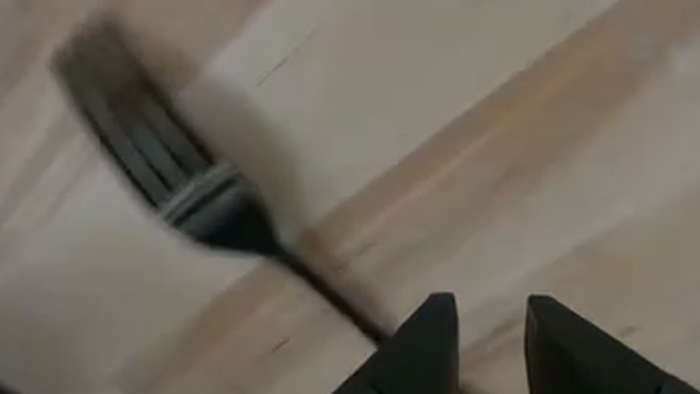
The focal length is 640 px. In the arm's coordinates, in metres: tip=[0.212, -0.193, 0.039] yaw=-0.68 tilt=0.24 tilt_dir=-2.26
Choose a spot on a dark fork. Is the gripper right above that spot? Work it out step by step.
Dark fork: pixel (263, 236)
Going straight down, the gripper lands at: (479, 176)
Error right in the picture ≈ -0.053 m
Error up in the picture ≈ -0.014 m
Picture right, in the arm's axes = (cos(yaw), sin(yaw)) = (cos(-0.68), sin(-0.68)) = (0.778, -0.629)
Picture up, in the arm's axes = (-sin(yaw), cos(yaw)) = (0.629, 0.778)
Move = error right × picture right + error up × picture up = -0.053 × (0.778, -0.629) + (-0.014) × (0.629, 0.778) = (-0.050, 0.022) m
Goal = tip + move = (0.212, -0.193) + (-0.050, 0.022) = (0.162, -0.171) m
Distance to move = √((-0.050)² + 0.022²) = 0.055 m
Lined up (within 0.02 m)? 0.055 ≥ 0.02, so no
